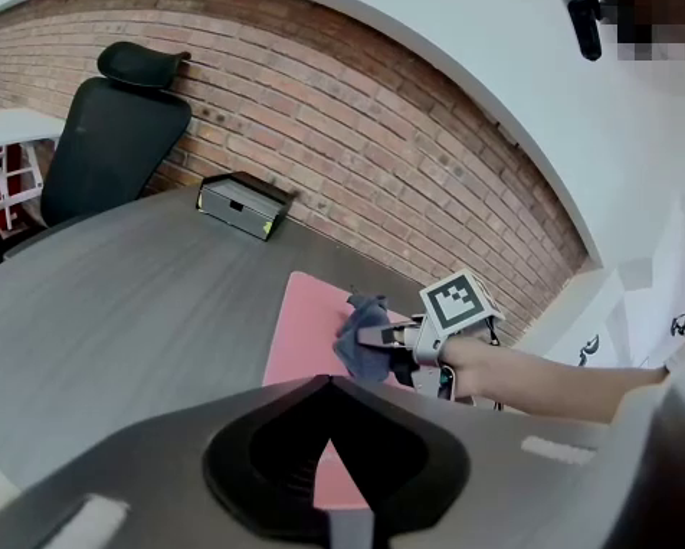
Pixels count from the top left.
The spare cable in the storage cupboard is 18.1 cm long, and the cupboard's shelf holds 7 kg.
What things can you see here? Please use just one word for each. Chair, table, box, mat, cloth, gripper, arm, wall
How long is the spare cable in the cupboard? 18.1 cm
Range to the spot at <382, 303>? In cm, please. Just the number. 35.1
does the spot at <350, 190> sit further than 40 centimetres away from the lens yes
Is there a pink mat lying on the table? Yes, a pink mat is lying on the table.
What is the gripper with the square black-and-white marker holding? A blue-grey cloth
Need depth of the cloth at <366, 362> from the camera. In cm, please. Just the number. 32.2
